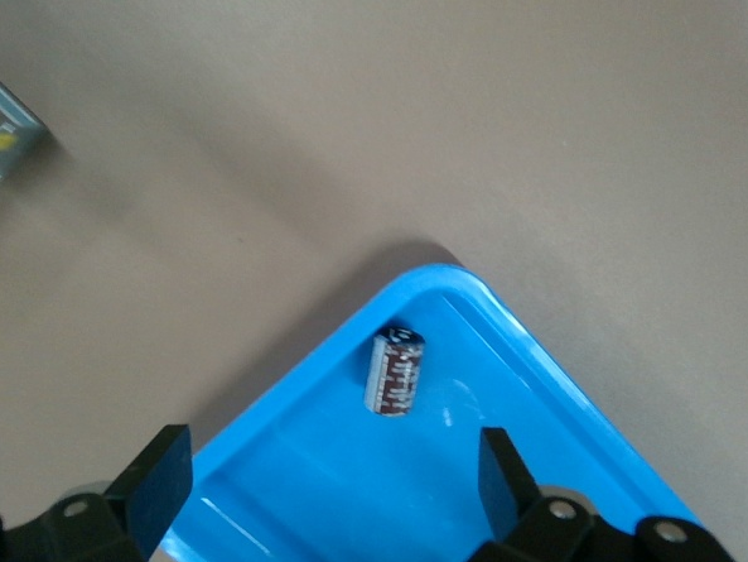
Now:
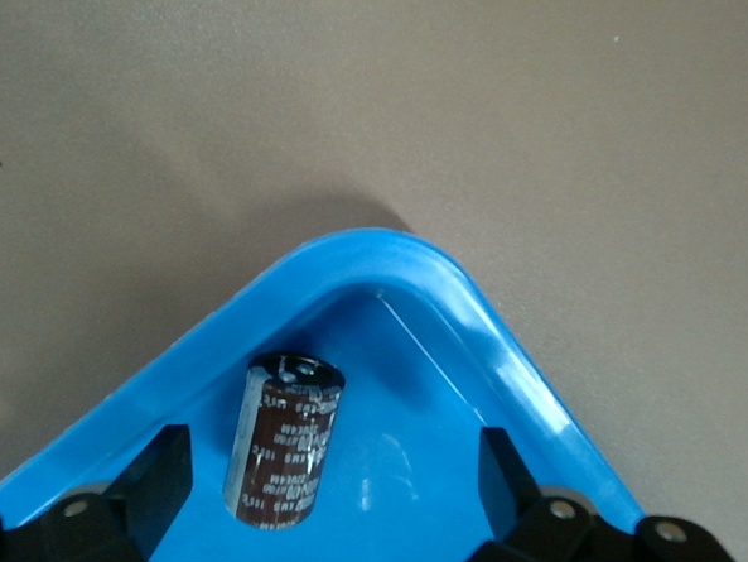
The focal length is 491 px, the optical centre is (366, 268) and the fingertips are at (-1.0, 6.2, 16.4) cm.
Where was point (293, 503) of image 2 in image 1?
[402, 403]
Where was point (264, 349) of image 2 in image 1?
[380, 326]
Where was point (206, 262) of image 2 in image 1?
[348, 281]
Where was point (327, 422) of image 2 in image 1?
[418, 361]
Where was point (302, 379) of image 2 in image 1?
[403, 340]
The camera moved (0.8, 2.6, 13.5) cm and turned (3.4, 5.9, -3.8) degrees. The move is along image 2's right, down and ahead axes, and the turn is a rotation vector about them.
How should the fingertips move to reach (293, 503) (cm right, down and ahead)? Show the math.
Match in image 1: (402, 403)
Lens distortion: small
With the camera's turn undone = (402, 403) rotated by (-3.4, -5.9, 3.8) degrees = (341, 435)
Shift in y = 435 - 503 = -68 px
Pixels from centre = 435 - 268 = 167 px
Depth = (focal length * move down - pixels from centre * move ahead) / shift = (491 * 2.6 - 167 * 13.5) / (-68) = (1276.6 - 2254.5) / (-68) = -977.9 / (-68) = 14.4 cm
Right of the camera = (x - centre x) * depth / focal length = (293 - 366) * 14.4 / 491 = -2.1 cm
Down from the camera = (y - centre y) * depth / focal length = (503 - 268) * 14.4 / 491 = 6.9 cm
From the fingertips = (right, down, depth) - fingertips = (-2.1, 6.9, 14.4) - (-1.0, 6.2, 16.4) = (-1.1, 0.7, -2.0) cm
Between the fingers? yes
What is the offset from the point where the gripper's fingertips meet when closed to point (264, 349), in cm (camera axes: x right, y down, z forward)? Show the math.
Match in image 1: (380, 326)
Lens distortion: small
With the camera's turn undone = (380, 326) rotated by (-3.4, -5.9, 3.8) degrees = (324, 355)
Shift in x = 324 - 264 = 60 px
Pixels from centre = 324 - 366 = -42 px
Depth = (focal length * move right - pixels from centre * move ahead) / shift = (491 * 0.8 - (-42) * 13.5) / 60 = (392.8 - (-567)) / 60 = 959.8 / 60 = 16.0 cm
Right of the camera = (x - centre x) * depth / focal length = (264 - 366) * 16.0 / 491 = -3.3 cm
Down from the camera = (y - centre y) * depth / focal length = (349 - 268) * 16.0 / 491 = 2.6 cm
From the fingertips = (right, down, depth) - fingertips = (-3.3, 2.6, 16.0) - (-1.0, 6.2, 16.4) = (-2.3, -3.6, -0.4) cm
Between the fingers? no
